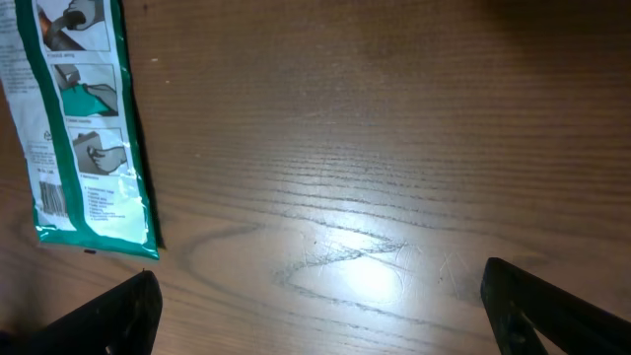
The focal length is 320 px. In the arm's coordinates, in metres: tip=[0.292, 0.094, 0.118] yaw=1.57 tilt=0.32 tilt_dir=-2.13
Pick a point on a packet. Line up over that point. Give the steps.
Packet: at (64, 65)
Where the gripper would land: (365, 179)
Error right in the image ≈ -0.223 m
Error up in the image ≈ 0.076 m
Image right, in the arm's axes = (cos(yaw), sin(yaw)) = (cos(1.57), sin(1.57)) = (0.001, 1.000)
Image up, in the arm's axes = (-sin(yaw), cos(yaw)) = (-1.000, 0.001)
Move = error right * image right + error up * image up = -0.223 * (0.001, 1.000) + 0.076 * (-1.000, 0.001) = (-0.076, -0.223) m
New position = tip + move = (0.292, 0.094) + (-0.076, -0.223) = (0.216, -0.129) m
Distance to move = sqrt((-0.076)^2 + (-0.223)^2) = 0.236 m
Lined up before the move (within 0.02 m)? 0.236 >= 0.02, so no
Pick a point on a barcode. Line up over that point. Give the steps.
Barcode: at (53, 198)
Where the gripper would land: (365, 179)
Error right in the image ≈ -0.279 m
Error up in the image ≈ -0.037 m
Image right, in the arm's axes = (cos(yaw), sin(yaw)) = (cos(1.57), sin(1.57)) = (0.001, 1.000)
Image up, in the arm's axes = (-sin(yaw), cos(yaw)) = (-1.000, 0.001)
Move = error right * image right + error up * image up = -0.279 * (0.001, 1.000) + (-0.037) * (-1.000, 0.001) = (0.037, -0.279) m
New position = tip + move = (0.292, 0.094) + (0.037, -0.279) = (0.329, -0.185) m
Distance to move = sqrt(0.037^2 + (-0.279)^2) = 0.281 m
Lined up before the move (within 0.02 m)? 0.281 >= 0.02, so no
